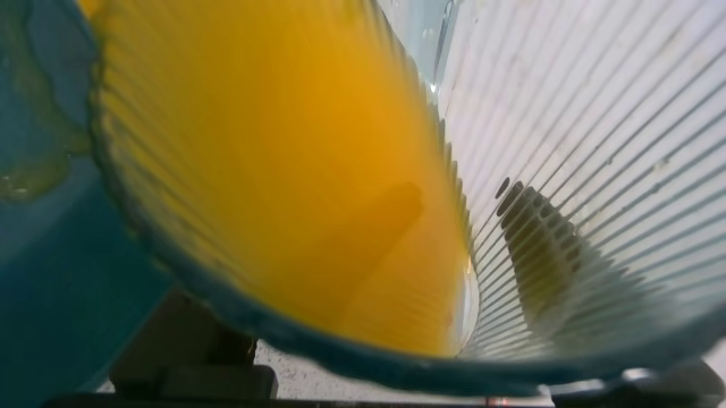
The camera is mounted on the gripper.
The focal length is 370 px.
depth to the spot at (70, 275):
14.3 centimeters.
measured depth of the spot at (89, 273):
14.4 centimeters.
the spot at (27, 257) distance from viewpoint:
15.0 centimeters.
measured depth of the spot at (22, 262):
14.9 centimeters.
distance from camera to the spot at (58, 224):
16.1 centimeters.
